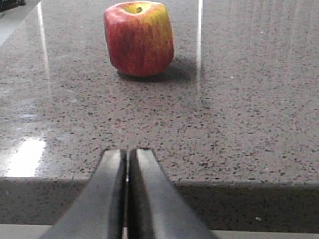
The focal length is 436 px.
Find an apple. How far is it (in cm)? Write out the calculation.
Position in the image: (139, 39)
Edge pixels: (134, 0), (144, 77)
Apparent span = √((144 - 134)² + (77 - 0)²) = 78 px
True span ≈ 7.6 cm
Depth = focal length · true span / apparent span = 436 · 7.6 / 78 = 42.5 cm
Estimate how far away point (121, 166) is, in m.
0.110
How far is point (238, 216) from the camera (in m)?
0.281
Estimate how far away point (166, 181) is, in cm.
10.3
